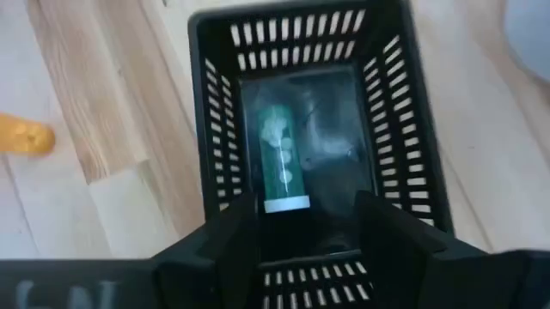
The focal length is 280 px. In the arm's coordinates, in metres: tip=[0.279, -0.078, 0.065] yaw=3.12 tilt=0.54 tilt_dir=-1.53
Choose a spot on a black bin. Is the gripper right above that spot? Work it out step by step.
Black bin: at (320, 57)
Going straight down, the gripper lands at: (300, 205)
Error right in the picture ≈ 0.014 m
Error up in the picture ≈ 0.094 m
Picture right, in the arm's axes = (cos(yaw), sin(yaw)) = (cos(3.12), sin(3.12)) = (-1.000, 0.022)
Picture up, in the arm's axes = (-sin(yaw), cos(yaw)) = (-0.022, -1.000)
Move = error right * picture right + error up * picture up = 0.014 * (-1.000, 0.022) + 0.094 * (-0.022, -1.000) = (-0.016, -0.094) m
Target = tip + move = (0.279, -0.078) + (-0.016, -0.094) = (0.263, -0.172) m
Distance to move = sqrt((-0.016)^2 + (-0.094)^2) = 0.095 m
Lined up (within 0.02 m)? 0.095 >= 0.02, so no
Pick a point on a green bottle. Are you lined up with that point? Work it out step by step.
Green bottle: at (287, 197)
Going straight down, the gripper lands at: (300, 205)
Error right in the picture ≈ -0.007 m
Error up in the picture ≈ 0.005 m
Picture right, in the arm's axes = (cos(yaw), sin(yaw)) = (cos(3.12), sin(3.12)) = (-1.000, 0.022)
Picture up, in the arm's axes = (-sin(yaw), cos(yaw)) = (-0.022, -1.000)
Move = error right * picture right + error up * picture up = -0.007 * (-1.000, 0.022) + 0.005 * (-0.022, -1.000) = (0.007, -0.005) m
Target = tip + move = (0.279, -0.078) + (0.007, -0.005) = (0.286, -0.083) m
Distance to move = sqrt(0.007^2 + (-0.005)^2) = 0.009 m
Lined up (within 0.02 m)? 0.009 < 0.02, so yes
